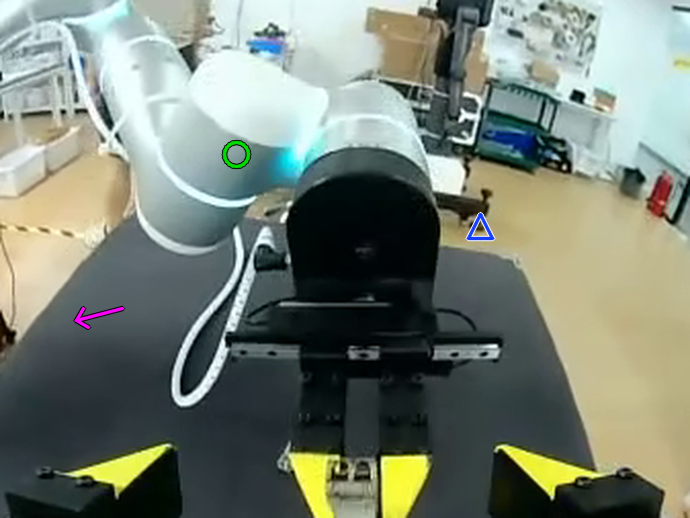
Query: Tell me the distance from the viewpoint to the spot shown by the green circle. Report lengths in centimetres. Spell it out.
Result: Thirty-one centimetres
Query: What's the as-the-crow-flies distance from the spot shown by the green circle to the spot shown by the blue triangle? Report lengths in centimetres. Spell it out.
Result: Two hundred thirty-six centimetres
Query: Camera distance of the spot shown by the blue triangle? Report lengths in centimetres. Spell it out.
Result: Two hundred forty-nine centimetres
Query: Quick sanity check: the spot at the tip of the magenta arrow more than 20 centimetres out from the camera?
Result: Yes
